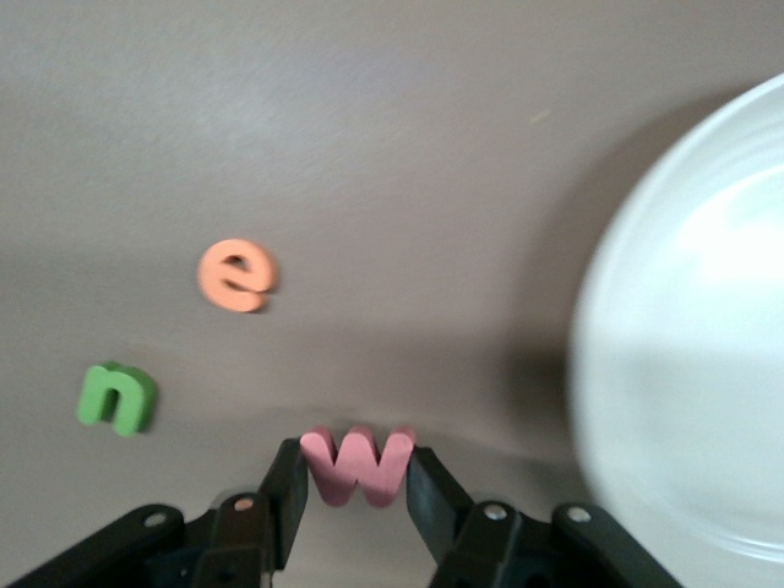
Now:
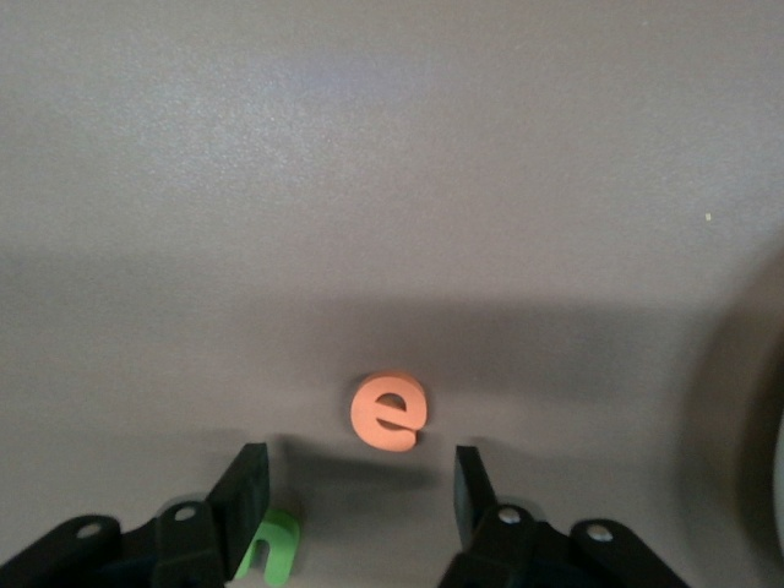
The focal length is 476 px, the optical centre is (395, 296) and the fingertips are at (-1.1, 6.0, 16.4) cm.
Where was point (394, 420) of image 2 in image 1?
[238, 281]
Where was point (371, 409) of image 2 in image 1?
[216, 268]
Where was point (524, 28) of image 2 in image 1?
out of view
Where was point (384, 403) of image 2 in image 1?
[230, 265]
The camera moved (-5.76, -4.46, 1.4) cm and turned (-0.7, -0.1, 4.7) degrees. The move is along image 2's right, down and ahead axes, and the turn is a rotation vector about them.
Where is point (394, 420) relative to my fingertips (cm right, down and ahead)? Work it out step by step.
Match in image 1: (238, 281)
Lens distortion: small
Corrected for the turn = (238, 281) rotated by (0.7, 0.1, -4.7) degrees = (238, 288)
Shift in x = 238 - 394 = -156 px
Pixels from centre = 238 - 395 = -157 px
Depth = (focal length · move right - pixels from centre · move ahead) / shift = (476 · (-5.76) - (-157) · 1.4) / (-156) = (-2741.76 - (-219.8)) / (-156) = -2521.96 / (-156) = 16.2 cm
Right of the camera = (x - centre x) · depth / focal length = (394 - 395) · 16.2 / 476 = 0.0 cm
Down from the camera = (y - centre y) · depth / focal length = (420 - 296) · 16.2 / 476 = 4.2 cm
From the fingertips = (right, down, depth) - fingertips = (0.0, 4.2, 16.2) - (-1.1, 6.0, 16.4) = (1.1, -1.8, -0.2) cm
Would the fingertips close on that exact spot? maybe
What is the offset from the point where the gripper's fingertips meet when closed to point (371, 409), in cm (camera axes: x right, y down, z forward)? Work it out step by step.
Match in image 1: (216, 268)
Lens distortion: small
Corrected for the turn = (216, 268) rotated by (0.7, 0.1, -4.7) degrees = (215, 277)
Shift in x = 215 - 371 = -156 px
Pixels from centre = 215 - 395 = -180 px
Depth = (focal length · move right - pixels from centre · move ahead) / shift = (476 · (-5.76) - (-180) · 1.4) / (-156) = (-2741.76 - (-252)) / (-156) = -2489.76 / (-156) = 16.0 cm
Right of the camera = (x - centre x) · depth / focal length = (371 - 395) · 16.0 / 476 = -0.8 cm
Down from the camera = (y - centre y) · depth / focal length = (409 - 296) · 16.0 / 476 = 3.8 cm
From the fingertips = (right, down, depth) - fingertips = (-0.8, 3.8, 16.0) - (-1.1, 6.0, 16.4) = (0.3, -2.2, -0.4) cm
Would the fingertips close on that exact spot? no
